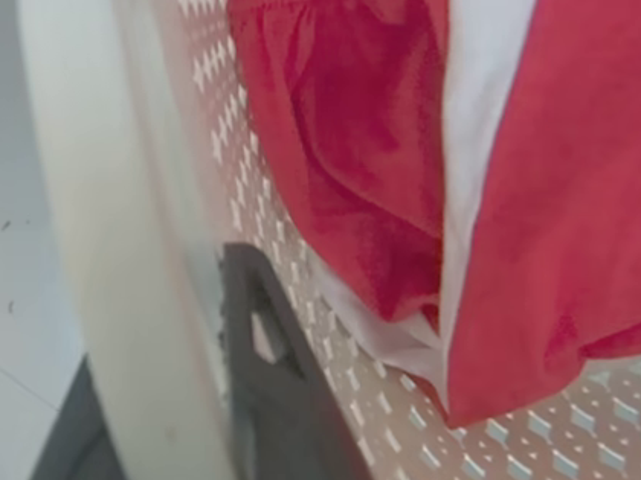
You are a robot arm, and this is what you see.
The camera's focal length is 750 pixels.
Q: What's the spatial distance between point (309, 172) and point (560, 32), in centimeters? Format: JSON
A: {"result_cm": 6.5}
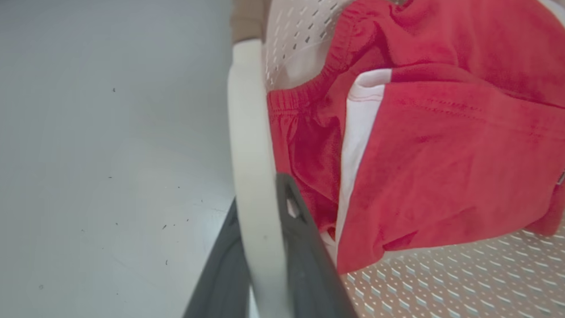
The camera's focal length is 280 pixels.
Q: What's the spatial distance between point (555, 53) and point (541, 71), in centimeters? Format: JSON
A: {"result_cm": 1.4}
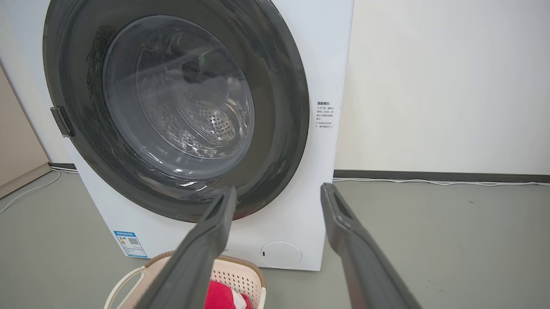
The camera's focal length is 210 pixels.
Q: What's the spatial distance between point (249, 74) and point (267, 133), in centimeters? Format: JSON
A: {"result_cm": 9.9}
